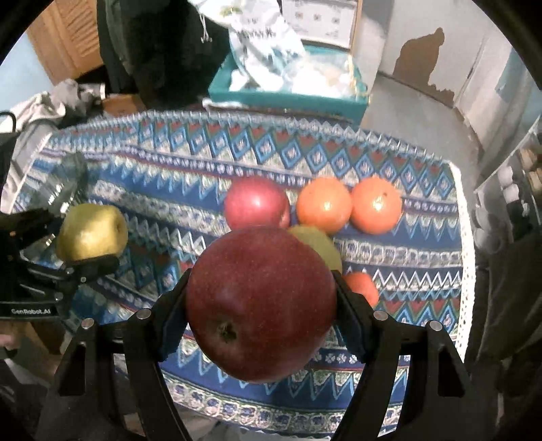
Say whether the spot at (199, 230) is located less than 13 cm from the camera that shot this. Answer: no
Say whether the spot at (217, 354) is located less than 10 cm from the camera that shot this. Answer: yes
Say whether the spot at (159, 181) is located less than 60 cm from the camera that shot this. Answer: yes
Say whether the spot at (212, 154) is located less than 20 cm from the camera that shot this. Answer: no
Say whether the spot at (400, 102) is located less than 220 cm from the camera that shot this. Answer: yes
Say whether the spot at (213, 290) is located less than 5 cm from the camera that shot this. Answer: no
